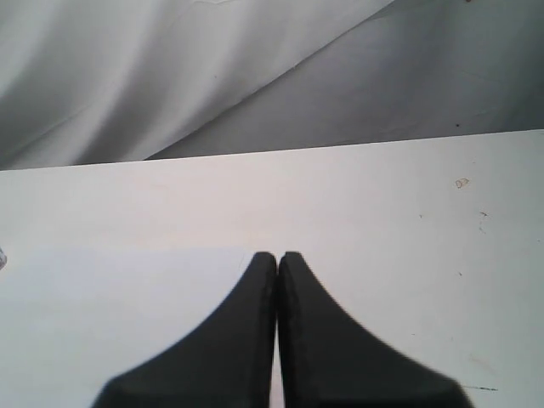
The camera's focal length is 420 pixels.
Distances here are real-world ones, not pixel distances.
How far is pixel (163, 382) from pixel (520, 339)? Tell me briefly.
roughly 13.7 inches

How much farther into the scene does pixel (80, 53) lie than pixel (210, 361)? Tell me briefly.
About 35.1 inches further away.

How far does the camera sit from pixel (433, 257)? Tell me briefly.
Roughly 16.5 inches.

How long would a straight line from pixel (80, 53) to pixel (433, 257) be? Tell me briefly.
Looks like 34.6 inches.

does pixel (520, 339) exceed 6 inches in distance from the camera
Yes.

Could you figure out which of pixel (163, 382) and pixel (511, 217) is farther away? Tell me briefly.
I think pixel (511, 217).

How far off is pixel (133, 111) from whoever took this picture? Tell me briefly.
Close to 40.0 inches.

